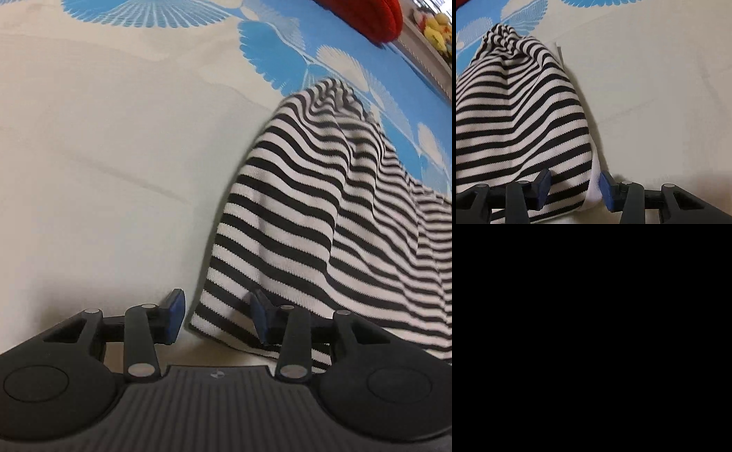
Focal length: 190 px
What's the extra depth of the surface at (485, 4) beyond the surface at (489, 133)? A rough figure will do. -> 12 in
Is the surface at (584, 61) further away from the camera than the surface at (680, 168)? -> yes
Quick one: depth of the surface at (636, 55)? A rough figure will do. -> 9 in
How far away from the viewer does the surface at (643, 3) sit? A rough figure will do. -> 11 in
